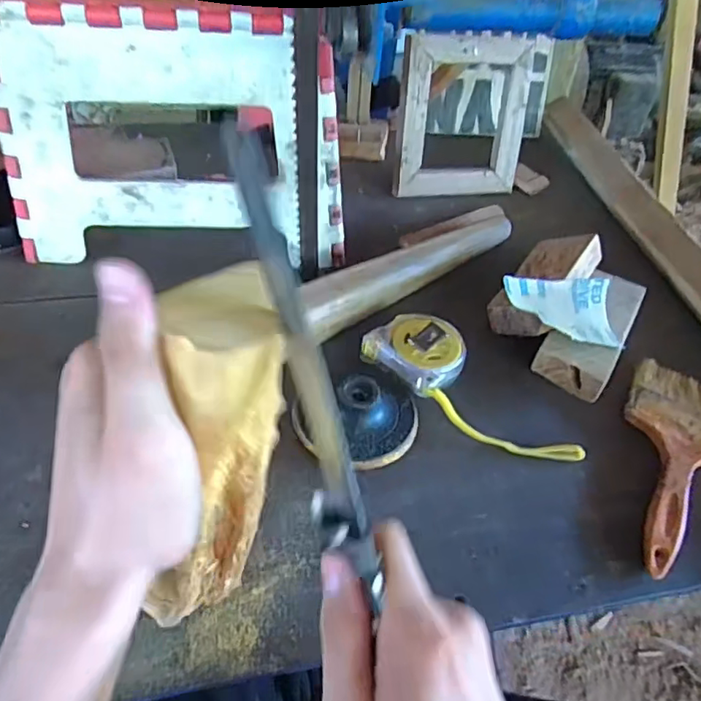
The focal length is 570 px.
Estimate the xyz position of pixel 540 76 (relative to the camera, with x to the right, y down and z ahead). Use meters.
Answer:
(0.244, -0.352, 0.734)

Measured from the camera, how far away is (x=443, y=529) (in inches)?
14.92

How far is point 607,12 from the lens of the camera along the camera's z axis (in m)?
0.410

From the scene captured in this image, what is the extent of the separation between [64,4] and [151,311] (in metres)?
0.333

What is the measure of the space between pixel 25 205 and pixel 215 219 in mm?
158

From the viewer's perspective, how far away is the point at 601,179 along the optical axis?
68.1cm

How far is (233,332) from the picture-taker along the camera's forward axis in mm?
196

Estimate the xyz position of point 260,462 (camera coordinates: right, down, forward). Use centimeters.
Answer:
(-4.0, 5.0, 25.6)

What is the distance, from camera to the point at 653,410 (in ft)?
1.466

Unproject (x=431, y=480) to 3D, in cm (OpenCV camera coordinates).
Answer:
(5.7, 9.2, 40.2)

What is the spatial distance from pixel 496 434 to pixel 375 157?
0.406 metres

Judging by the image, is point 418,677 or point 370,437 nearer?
point 418,677

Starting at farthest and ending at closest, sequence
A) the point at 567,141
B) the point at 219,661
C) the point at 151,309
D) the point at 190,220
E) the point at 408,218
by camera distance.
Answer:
1. the point at 567,141
2. the point at 408,218
3. the point at 190,220
4. the point at 219,661
5. the point at 151,309

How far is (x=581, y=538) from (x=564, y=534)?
0.039 feet

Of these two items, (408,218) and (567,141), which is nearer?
(408,218)

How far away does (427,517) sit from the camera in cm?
38.4

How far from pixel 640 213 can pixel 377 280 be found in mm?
337

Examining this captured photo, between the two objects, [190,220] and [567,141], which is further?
[567,141]

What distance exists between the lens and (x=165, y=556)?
209mm

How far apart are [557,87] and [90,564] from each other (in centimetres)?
132.5

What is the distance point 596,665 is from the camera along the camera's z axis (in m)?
1.031

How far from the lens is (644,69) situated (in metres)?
1.417

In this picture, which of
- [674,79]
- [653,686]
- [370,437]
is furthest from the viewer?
[674,79]
